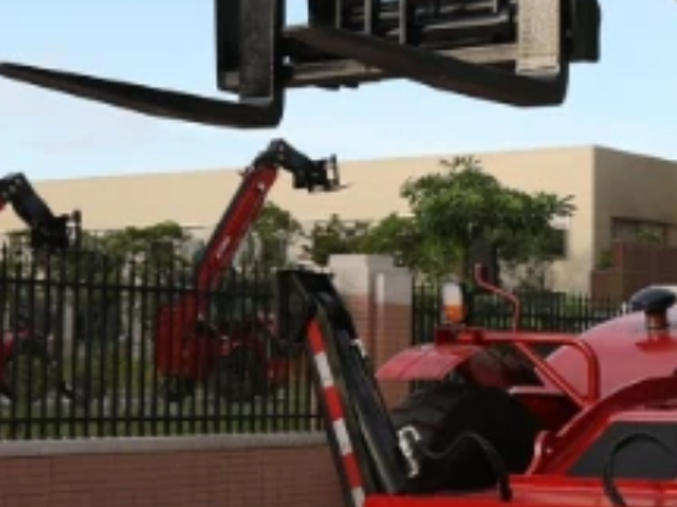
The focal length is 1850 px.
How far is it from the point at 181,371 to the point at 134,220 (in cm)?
4550

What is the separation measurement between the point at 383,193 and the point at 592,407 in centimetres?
4426

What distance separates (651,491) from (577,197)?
4060cm

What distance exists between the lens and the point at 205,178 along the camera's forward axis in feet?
191

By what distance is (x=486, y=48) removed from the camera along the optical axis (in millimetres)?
6108

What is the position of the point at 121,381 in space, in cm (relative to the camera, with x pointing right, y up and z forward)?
(-160, -95, 1408)

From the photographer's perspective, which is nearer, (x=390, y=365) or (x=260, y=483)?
(x=390, y=365)

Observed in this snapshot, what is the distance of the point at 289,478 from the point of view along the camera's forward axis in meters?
15.5

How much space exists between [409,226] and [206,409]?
29.3 metres

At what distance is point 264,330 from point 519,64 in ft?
31.1

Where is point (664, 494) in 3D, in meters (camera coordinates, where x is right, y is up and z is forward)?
(1.22, -0.91, 6.88)

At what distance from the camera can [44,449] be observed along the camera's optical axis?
44.2 feet

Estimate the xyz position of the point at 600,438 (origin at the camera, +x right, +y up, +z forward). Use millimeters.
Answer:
(1061, -750, 7467)

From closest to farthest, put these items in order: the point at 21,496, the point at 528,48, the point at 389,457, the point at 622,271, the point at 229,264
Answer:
1. the point at 528,48
2. the point at 389,457
3. the point at 21,496
4. the point at 229,264
5. the point at 622,271

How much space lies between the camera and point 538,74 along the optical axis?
5.82 m

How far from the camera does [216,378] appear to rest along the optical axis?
48.6 feet

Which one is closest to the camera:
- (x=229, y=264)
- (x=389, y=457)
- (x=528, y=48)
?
(x=528, y=48)

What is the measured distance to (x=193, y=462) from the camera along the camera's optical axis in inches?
576

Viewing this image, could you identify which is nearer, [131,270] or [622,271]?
[131,270]

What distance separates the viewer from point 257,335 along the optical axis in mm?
15218

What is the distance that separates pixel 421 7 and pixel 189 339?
8356 mm

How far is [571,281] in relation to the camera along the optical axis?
44.2 meters

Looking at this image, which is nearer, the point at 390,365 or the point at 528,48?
the point at 528,48
